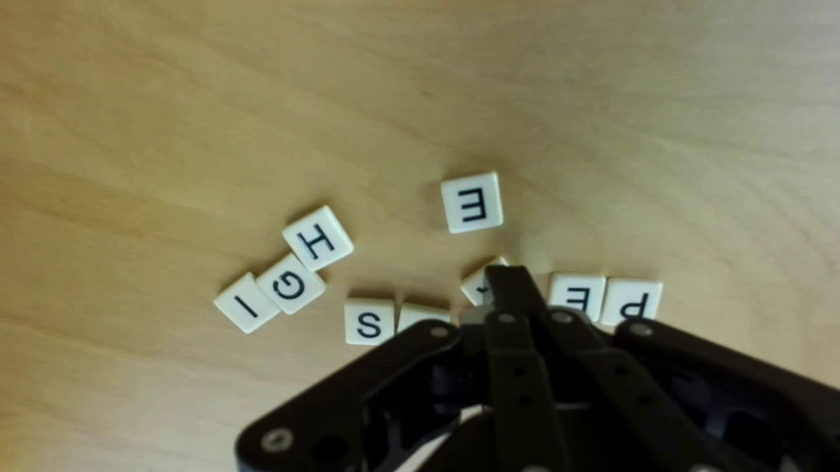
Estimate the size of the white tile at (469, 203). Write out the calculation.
True size: about 1.9 cm
Edges: (444, 208), (500, 198)
Size in pixels = sqrt((500 - 444)^2 + (208 - 198)^2) = 57 px
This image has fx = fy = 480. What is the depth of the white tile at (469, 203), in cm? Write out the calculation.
Depth = focal length * true size / size in pixels = 480 * 1.9 / 57 = 16.0 cm
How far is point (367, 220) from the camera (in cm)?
16.9
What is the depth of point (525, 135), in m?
0.155
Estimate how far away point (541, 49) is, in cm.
14.5
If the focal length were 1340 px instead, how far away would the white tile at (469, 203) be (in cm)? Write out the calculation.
Depth = focal length * true size / size in pixels = 1340 * 1.9 / 57 = 44.7 cm
